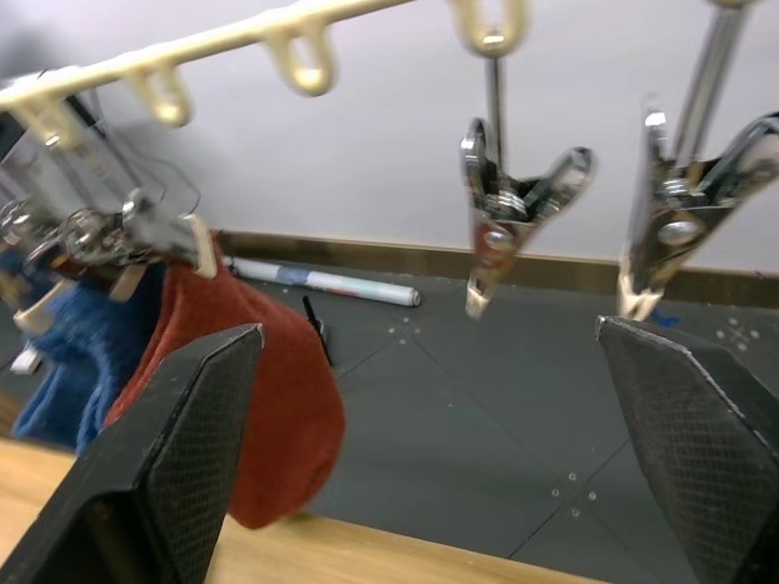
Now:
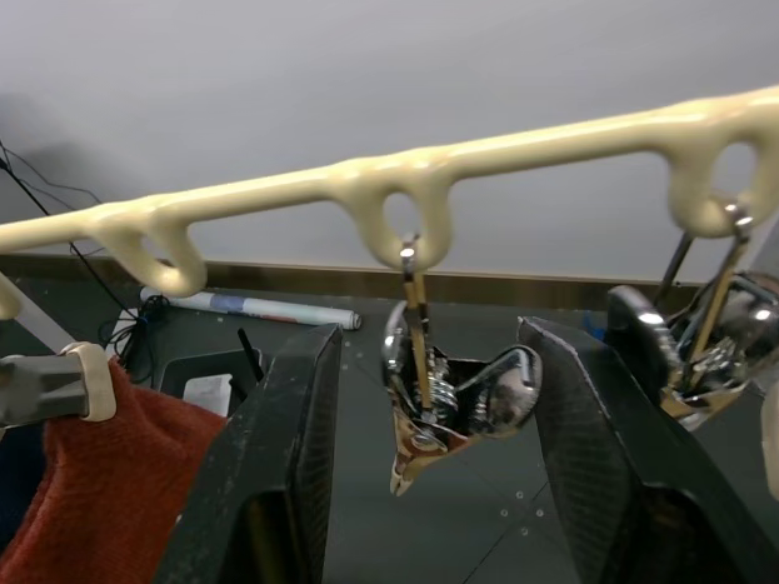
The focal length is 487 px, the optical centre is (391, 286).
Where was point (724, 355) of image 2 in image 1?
moved
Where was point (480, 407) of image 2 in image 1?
moved
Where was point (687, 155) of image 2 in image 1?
moved
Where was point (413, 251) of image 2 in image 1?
moved
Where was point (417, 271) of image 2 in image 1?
moved
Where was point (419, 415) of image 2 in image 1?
moved
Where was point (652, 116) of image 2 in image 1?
moved
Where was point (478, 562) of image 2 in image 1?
[525, 538]
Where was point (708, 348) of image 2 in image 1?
moved
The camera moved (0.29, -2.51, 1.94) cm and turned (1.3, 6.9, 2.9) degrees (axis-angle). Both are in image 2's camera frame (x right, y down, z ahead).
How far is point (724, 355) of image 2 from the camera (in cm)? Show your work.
Same point in image 1: it moved, so can't triangulate
Depth ≈ 8.3 cm
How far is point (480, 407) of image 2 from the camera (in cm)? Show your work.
Same point in image 1: it moved, so can't triangulate
Depth ≈ 9.1 cm
